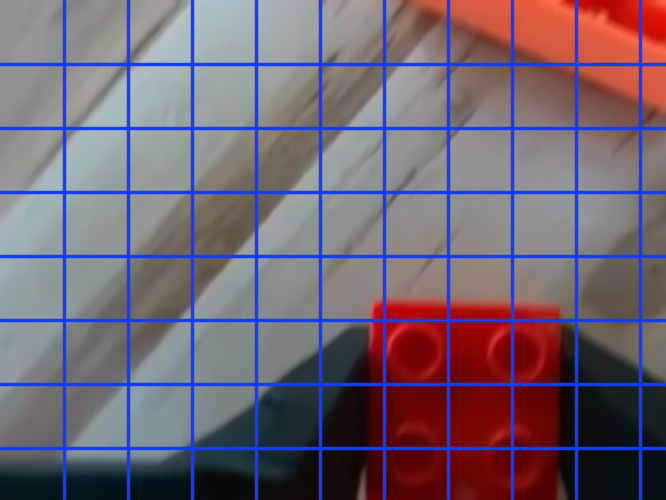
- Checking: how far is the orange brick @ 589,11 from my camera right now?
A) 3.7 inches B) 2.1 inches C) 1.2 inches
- A
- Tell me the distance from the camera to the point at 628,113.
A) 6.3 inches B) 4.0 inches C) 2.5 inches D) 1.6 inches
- B
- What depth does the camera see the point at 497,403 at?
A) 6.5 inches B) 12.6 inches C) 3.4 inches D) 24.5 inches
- C
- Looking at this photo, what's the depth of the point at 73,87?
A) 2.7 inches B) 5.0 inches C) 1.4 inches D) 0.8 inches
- B
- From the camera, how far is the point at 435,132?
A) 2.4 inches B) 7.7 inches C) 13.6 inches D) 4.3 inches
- D
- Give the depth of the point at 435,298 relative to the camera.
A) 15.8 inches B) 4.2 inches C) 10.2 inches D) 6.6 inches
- B
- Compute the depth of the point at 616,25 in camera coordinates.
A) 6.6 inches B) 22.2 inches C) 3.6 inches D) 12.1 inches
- C
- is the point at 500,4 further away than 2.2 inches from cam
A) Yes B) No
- A
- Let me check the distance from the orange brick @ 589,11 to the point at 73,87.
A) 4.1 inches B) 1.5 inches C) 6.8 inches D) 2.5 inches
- A
